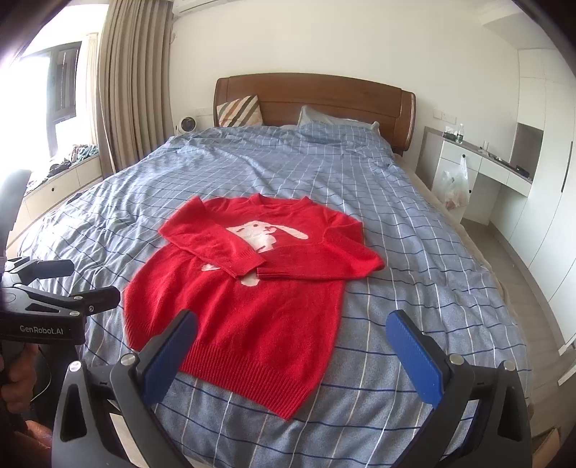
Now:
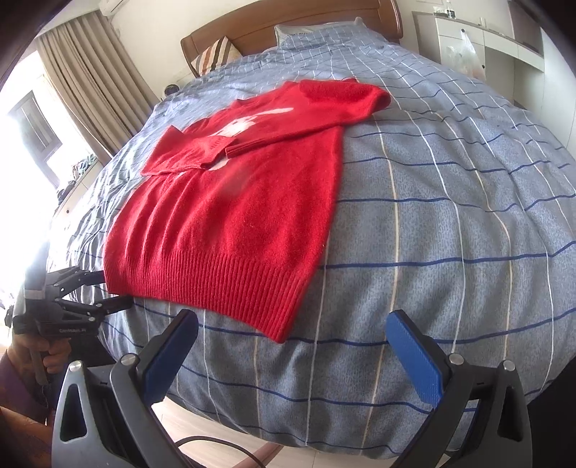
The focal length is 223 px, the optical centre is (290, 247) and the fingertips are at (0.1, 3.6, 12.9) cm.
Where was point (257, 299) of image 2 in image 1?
[276, 394]
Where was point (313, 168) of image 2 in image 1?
[322, 317]
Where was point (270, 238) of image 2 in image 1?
[291, 361]
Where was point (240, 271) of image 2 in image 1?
[268, 377]
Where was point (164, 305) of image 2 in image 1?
[193, 380]
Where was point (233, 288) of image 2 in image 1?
[260, 385]
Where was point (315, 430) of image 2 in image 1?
out of view
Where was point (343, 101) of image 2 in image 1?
[349, 254]
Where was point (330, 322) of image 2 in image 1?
[317, 412]
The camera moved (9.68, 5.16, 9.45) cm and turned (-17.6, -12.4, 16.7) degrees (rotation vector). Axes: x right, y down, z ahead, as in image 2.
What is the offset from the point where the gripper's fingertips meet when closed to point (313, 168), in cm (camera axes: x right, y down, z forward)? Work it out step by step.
Same point in image 1: (322, 317)
Lens distortion: small
Corrected for the turn = (322, 317) rotated by (17.6, 12.4, -16.7) degrees = (381, 230)
Parallax in x = 381 − 313 = 68 px
Pixels from centre = 381 − 290 = 91 px
Depth = (focal length × move right − pixels from centre × move ahead) / parallax = (223 × 9.68 − 91 × 9.45) / 68 = (2158.64 − 859.95) / 68 = 1298.69 / 68 = 19.1 cm
Right of the camera ≈ 2.0 cm
Down from the camera ≈ -7.2 cm
From the fingertips = (right, down, depth) − fingertips = (2.0, -7.2, 19.1) − (0.1, 3.6, 12.9) = (1.9, -10.8, 6.2) cm
Between the fingers? no
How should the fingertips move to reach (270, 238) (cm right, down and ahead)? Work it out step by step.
Same point in image 1: (291, 361)
Lens distortion: small
Corrected for the turn = (291, 361) rotated by (17.6, 12.4, -16.7) degrees = (359, 276)
Parallax in x = 359 − 270 = 89 px
Pixels from centre = 359 − 290 = 69 px
Depth = (focal length × move right − pixels from centre × move ahead) / parallax = (223 × 9.68 − 69 × 9.45) / 89 = (2158.64 − 652.05) / 89 = 1506.59 / 89 = 16.9 cm
Right of the camera = (x − centre x) × depth / focal length = (270 − 290) × 16.9 / 223 = -1.5 cm
Down from the camera = (y − centre y) × depth / focal length = (238 − 247) × 16.9 / 223 = -0.7 cm
From the fingertips = (right, down, depth) − fingertips = (-1.5, -0.7, 16.9) − (0.1, 3.6, 12.9) = (-1.6, -4.3, 4.0) cm
Between the fingers? no
